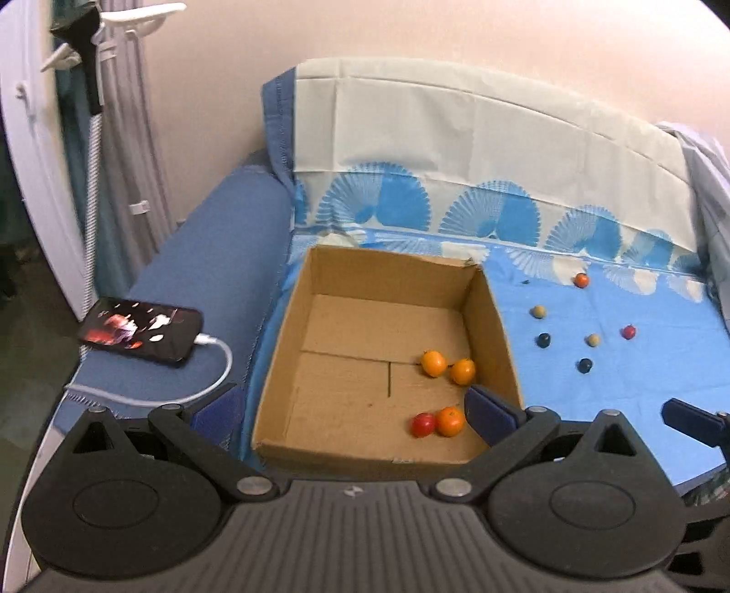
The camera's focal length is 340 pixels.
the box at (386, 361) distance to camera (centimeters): 50.0
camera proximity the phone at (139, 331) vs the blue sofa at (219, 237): phone
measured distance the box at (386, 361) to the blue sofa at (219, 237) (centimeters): 32.3
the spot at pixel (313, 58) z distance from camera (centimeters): 69.4
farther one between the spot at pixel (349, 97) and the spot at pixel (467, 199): spot at pixel (467, 199)
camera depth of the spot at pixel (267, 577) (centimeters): 3.6
